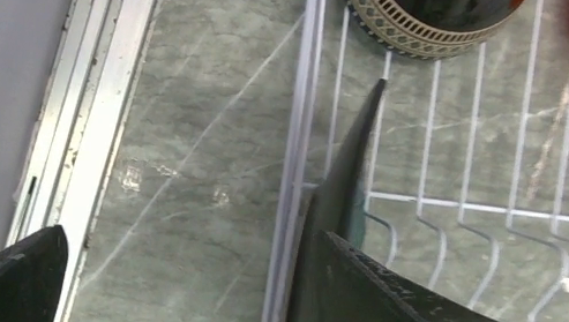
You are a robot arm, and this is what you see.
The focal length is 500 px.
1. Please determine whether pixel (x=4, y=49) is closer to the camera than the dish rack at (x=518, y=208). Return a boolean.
true
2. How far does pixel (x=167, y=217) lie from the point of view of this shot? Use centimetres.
It's about 32.0 cm away.
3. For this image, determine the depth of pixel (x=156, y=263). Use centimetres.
It's about 31.8 cm away.
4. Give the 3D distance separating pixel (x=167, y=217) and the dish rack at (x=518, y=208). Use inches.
~9.4 in
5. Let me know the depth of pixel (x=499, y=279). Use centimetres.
Roughly 36.1 cm from the viewpoint.
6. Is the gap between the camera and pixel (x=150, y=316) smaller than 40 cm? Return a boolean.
true
